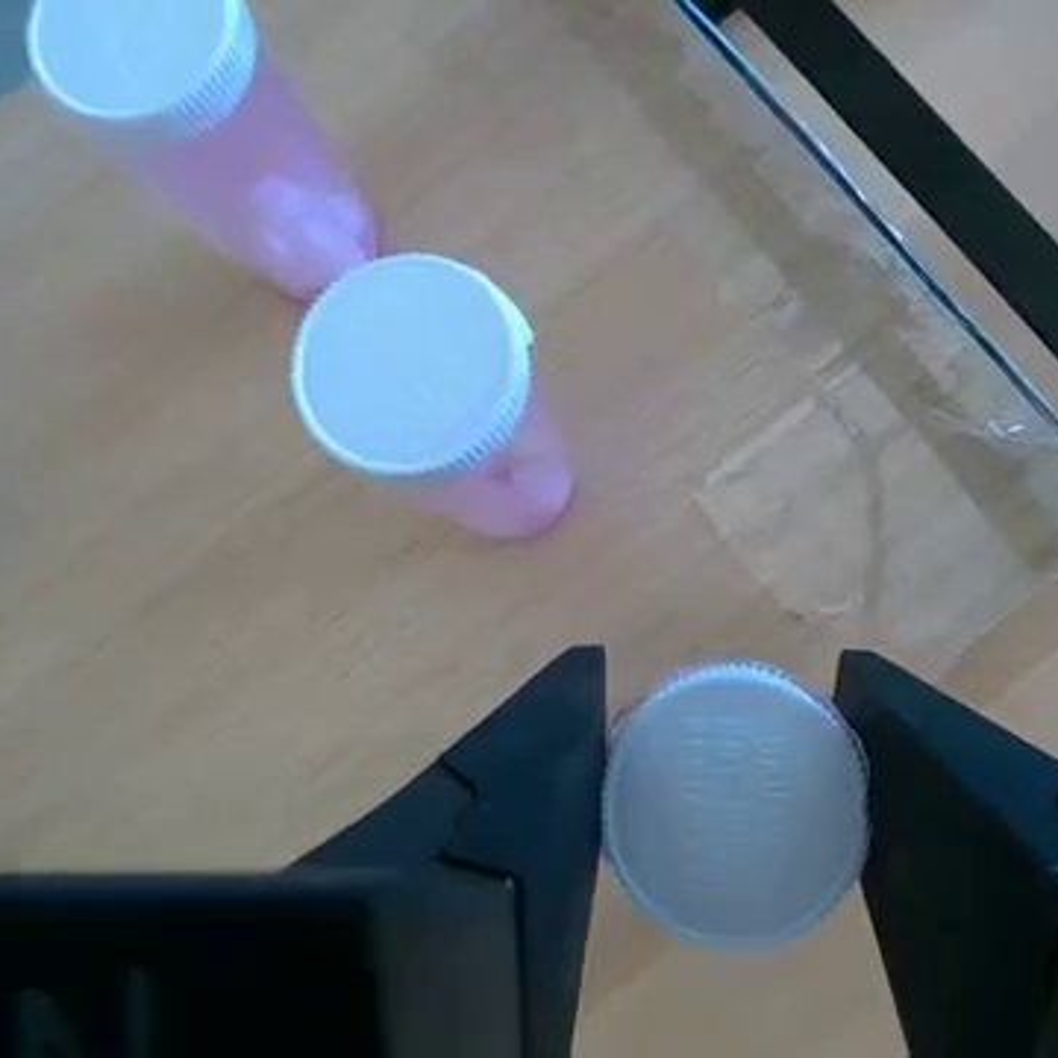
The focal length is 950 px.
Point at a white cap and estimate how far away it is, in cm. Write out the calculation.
Location: (736, 800)
Edges: (736, 662), (736, 947)
Span in the image = 947 - 662 = 285 px
True span ≈ 2.7 cm
Depth = focal length × true span / span in the image = 950 × 2.7 / 285 = 9.0 cm
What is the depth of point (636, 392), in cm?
16.9
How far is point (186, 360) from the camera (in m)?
0.18
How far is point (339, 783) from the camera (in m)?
0.16
